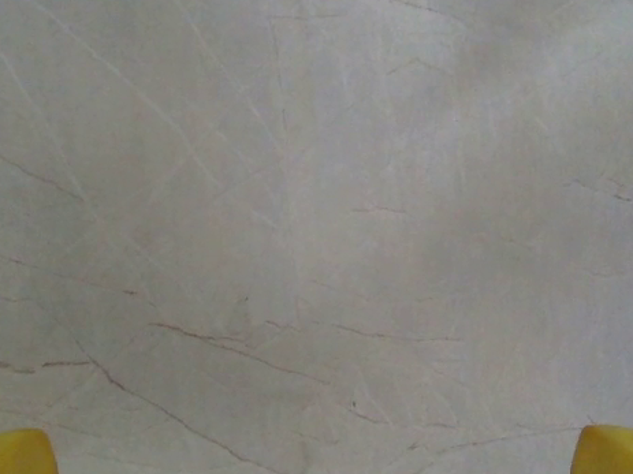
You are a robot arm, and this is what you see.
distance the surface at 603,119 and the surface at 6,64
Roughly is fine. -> 17 cm.
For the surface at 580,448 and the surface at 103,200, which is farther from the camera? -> The surface at 103,200.
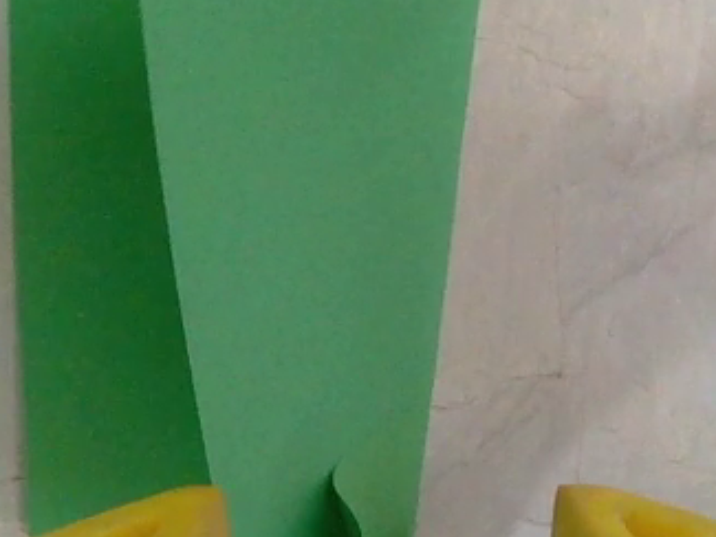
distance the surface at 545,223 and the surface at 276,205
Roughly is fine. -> 9 cm.
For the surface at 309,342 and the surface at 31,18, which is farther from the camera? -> The surface at 309,342.
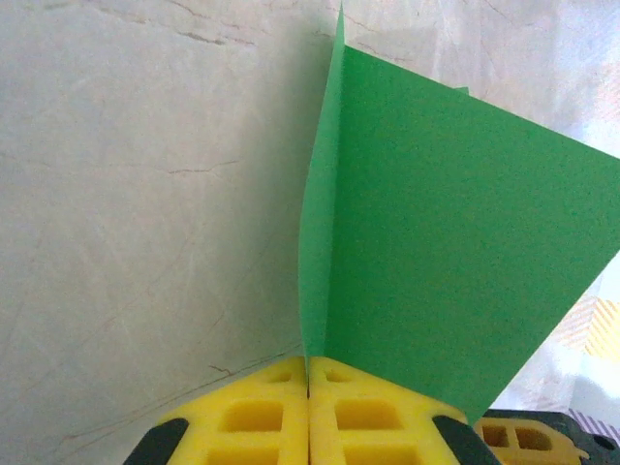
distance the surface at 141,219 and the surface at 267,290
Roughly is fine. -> 4 cm.
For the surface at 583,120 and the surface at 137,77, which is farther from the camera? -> The surface at 583,120.
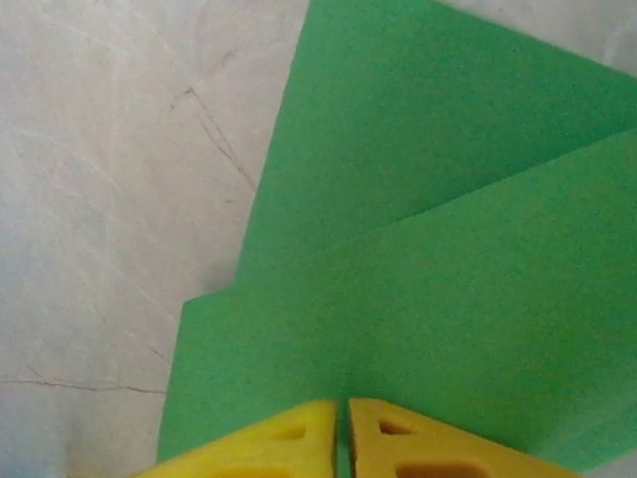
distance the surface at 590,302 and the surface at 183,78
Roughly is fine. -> 7 cm.
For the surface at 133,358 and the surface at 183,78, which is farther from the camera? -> The surface at 133,358.
